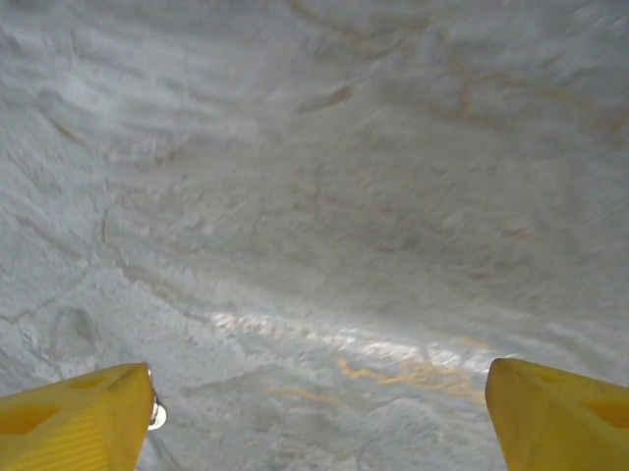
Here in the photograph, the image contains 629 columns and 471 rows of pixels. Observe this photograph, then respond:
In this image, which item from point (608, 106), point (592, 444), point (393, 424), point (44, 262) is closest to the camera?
point (592, 444)

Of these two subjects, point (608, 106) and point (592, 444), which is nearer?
point (592, 444)

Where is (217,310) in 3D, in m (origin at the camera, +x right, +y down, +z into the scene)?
(-0.047, 0.035, 0.182)

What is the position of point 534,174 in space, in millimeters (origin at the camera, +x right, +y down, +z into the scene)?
(81, -23, 141)

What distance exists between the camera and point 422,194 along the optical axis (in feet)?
0.50

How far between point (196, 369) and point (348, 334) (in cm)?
8.0

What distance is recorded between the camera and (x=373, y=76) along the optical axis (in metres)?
0.15

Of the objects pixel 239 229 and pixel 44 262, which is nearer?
pixel 239 229

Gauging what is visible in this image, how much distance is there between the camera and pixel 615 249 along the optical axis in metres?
0.14

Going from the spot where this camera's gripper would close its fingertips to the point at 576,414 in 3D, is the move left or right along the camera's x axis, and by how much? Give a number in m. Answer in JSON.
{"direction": "right", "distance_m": 0.043}

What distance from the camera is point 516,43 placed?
0.454 ft

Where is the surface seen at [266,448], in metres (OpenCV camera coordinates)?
(-0.024, 0.103, 0.183)

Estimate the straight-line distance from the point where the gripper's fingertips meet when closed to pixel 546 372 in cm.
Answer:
5.0

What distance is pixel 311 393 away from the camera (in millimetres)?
174

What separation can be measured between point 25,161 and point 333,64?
6.77 inches

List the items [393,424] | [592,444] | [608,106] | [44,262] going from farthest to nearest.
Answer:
[44,262], [393,424], [608,106], [592,444]

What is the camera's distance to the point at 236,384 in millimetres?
184

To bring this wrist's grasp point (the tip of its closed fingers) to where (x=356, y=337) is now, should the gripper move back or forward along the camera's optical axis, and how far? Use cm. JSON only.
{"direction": "forward", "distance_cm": 7.3}

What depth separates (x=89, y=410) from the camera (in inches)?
2.78

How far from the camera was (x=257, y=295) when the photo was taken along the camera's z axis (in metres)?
0.18

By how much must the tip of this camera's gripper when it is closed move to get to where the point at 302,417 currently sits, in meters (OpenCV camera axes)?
(-0.007, 0.049, 0.084)

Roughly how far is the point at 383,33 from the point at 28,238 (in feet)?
0.69

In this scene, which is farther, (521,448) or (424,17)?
(424,17)

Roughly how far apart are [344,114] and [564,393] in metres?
0.12

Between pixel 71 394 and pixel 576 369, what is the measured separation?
16.4 cm

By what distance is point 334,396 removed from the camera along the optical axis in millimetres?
171

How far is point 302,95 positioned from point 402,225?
6.8 cm
